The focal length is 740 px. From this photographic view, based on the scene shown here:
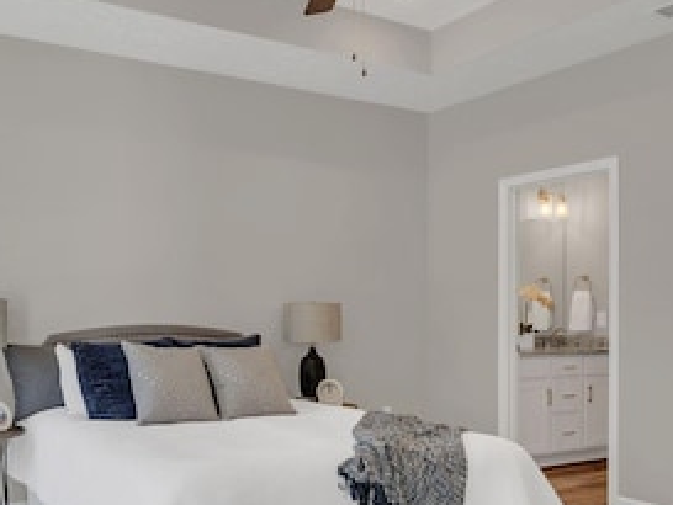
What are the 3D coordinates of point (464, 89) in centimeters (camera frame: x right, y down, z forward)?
(85, -112, 551)

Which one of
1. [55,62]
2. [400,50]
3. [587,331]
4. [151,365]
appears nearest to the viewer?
[151,365]

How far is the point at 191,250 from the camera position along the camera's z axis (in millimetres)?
4703

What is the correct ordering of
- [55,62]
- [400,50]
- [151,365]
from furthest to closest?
[400,50], [55,62], [151,365]

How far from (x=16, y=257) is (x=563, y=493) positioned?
12.5 ft

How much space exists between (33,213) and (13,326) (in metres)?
0.66

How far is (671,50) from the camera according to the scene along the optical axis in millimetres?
4658

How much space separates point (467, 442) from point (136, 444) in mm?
1325

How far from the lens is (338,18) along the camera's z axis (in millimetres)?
4711

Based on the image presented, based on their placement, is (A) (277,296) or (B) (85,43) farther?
(A) (277,296)

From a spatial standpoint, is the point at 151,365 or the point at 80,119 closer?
the point at 151,365

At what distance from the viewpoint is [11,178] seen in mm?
4026

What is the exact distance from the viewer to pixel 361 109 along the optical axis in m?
5.67

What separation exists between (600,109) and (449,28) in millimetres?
1056

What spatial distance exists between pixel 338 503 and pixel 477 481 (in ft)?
2.13

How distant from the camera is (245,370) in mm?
3760

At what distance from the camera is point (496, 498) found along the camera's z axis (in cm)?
294

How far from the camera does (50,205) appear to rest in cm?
415

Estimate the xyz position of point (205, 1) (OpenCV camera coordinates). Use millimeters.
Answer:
(-740, -1374, 4134)

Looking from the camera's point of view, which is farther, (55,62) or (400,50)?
(400,50)

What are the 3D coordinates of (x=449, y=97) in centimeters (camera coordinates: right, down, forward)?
(77, -110, 567)

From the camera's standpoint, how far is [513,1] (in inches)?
185

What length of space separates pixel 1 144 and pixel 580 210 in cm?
513
